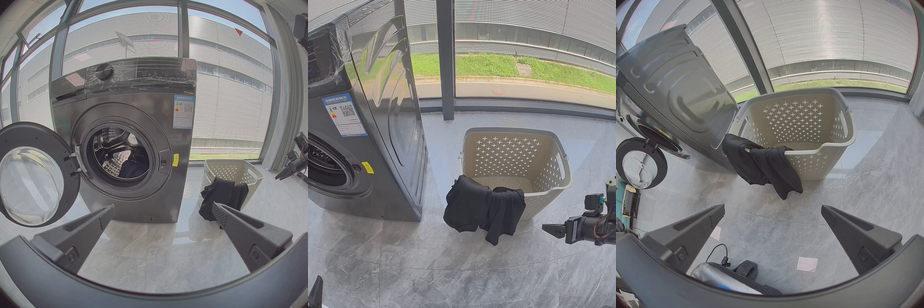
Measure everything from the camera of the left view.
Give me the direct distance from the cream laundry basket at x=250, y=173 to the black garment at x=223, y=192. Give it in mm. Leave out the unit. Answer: 374
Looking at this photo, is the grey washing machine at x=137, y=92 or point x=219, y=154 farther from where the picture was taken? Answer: point x=219, y=154
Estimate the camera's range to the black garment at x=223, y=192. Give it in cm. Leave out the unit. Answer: 43.6
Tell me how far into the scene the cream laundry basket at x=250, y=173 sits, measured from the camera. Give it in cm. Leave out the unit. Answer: 56.6
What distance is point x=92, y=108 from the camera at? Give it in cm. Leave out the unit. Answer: 33.0
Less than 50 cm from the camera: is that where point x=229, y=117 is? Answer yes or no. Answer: no
